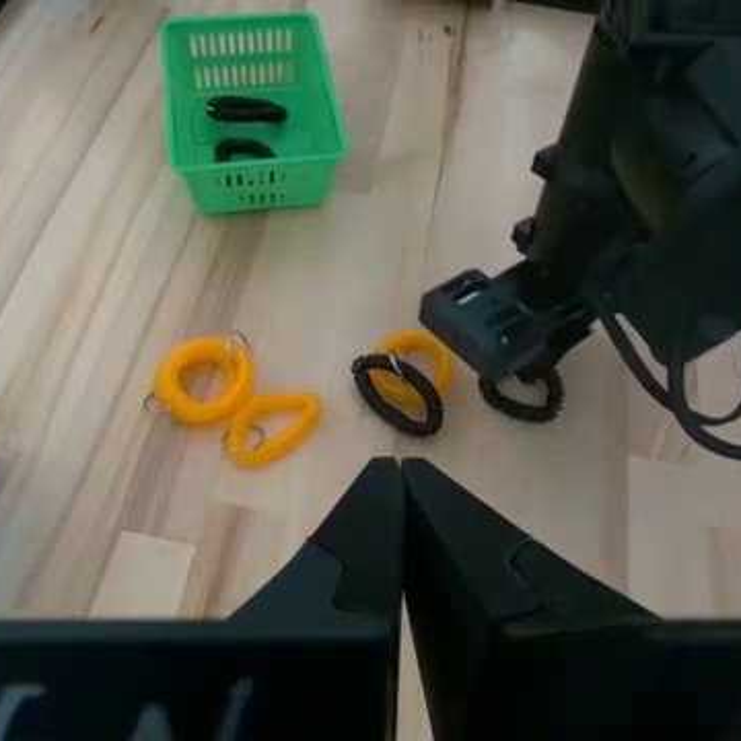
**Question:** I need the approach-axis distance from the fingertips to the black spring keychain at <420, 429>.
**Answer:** Roughly 25.8 cm ahead of the tips.

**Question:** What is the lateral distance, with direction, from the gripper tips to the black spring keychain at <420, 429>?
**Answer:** Approximately 3.5 cm to the right.

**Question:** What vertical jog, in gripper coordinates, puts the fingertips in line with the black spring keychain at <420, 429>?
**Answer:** It's 10.6 cm down in the gripper's frame.

